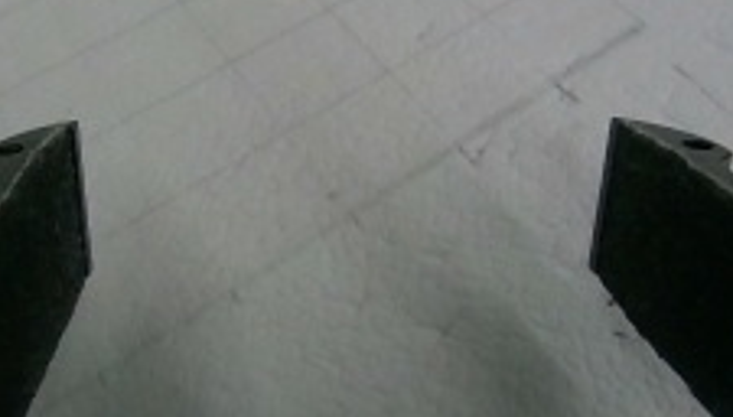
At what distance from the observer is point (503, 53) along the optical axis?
0.459 ft

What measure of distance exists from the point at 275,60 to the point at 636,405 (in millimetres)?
84

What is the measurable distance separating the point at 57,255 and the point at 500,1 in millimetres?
102

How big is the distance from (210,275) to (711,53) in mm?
103

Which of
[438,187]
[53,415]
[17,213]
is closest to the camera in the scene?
[17,213]

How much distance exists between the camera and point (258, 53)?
5.37 inches

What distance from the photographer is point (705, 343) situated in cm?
8.4

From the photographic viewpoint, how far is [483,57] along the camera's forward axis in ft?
0.456

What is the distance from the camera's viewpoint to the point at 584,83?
0.138m

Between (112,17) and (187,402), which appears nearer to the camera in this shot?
(187,402)

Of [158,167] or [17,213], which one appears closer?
[17,213]

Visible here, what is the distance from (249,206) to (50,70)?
5.1cm

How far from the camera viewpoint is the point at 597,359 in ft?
0.377

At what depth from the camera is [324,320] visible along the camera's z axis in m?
0.114

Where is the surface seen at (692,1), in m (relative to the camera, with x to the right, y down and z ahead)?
(0.065, -0.042, 0.149)

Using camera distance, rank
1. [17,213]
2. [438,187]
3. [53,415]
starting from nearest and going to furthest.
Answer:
[17,213] < [53,415] < [438,187]

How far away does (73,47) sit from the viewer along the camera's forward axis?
134 mm

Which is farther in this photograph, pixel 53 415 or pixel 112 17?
pixel 112 17

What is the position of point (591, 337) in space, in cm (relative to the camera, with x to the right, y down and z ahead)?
(3.4, 1.9, 11.6)

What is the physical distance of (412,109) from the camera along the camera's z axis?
0.435 ft

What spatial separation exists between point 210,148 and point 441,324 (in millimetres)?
50

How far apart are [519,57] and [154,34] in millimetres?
72

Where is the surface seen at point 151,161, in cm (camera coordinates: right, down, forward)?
(-3.9, -0.8, 12.4)
